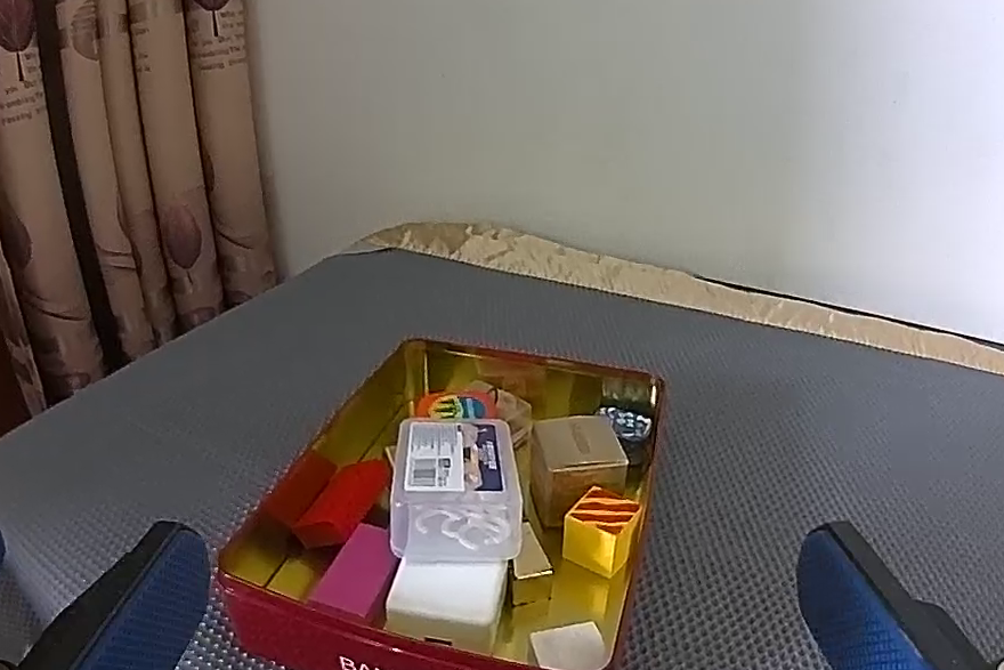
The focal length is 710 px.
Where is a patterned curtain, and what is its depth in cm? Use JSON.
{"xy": [98, 6], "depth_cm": 48.8}
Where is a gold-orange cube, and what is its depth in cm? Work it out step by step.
Pixel: (602, 527)
Edges: (584, 569), (611, 493)
Span in pixels = sqrt((611 - 584)^2 + (569 - 493)^2) = 81 px
Physical span: about 3.9 cm
Distance = focal length * physical span / span in pixels = 710 * 3.9 / 81 = 34.2 cm
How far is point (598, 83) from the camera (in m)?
0.535
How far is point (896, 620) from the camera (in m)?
0.081
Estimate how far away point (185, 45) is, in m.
0.558
